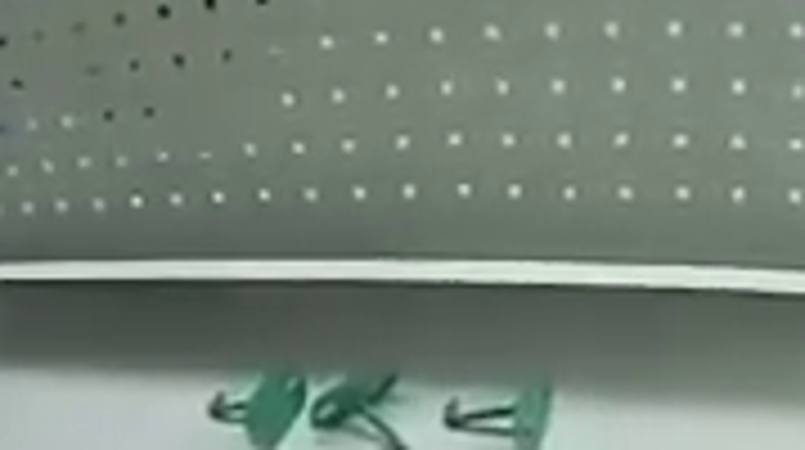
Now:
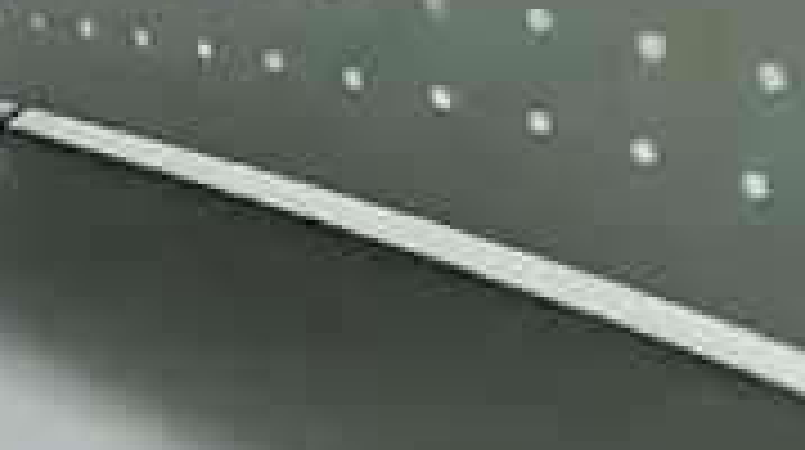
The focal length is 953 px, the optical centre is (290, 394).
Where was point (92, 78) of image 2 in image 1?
[47, 228]
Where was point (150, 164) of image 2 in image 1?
[93, 276]
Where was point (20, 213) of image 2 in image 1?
[12, 314]
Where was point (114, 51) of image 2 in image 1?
[48, 214]
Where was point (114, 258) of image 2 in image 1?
[76, 318]
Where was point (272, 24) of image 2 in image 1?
[133, 180]
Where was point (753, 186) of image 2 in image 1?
[360, 189]
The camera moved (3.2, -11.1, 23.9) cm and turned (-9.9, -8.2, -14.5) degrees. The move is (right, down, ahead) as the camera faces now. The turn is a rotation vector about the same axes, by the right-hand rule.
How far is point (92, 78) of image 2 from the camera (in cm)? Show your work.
Same point in image 1: (47, 228)
Lens distortion: too large to triangulate
Estimated depth ≈ 30.0 cm
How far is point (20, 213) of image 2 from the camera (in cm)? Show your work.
Same point in image 1: (12, 314)
Lens distortion: too large to triangulate
Estimated depth ≈ 30.5 cm
